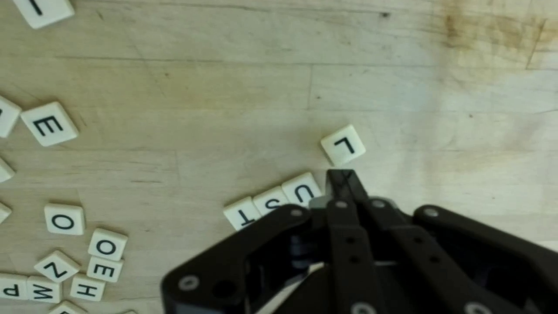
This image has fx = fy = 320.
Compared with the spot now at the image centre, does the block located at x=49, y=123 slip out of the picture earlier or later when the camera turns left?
later
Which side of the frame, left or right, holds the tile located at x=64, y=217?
left
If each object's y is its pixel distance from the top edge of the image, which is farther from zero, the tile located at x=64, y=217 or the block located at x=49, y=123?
the tile
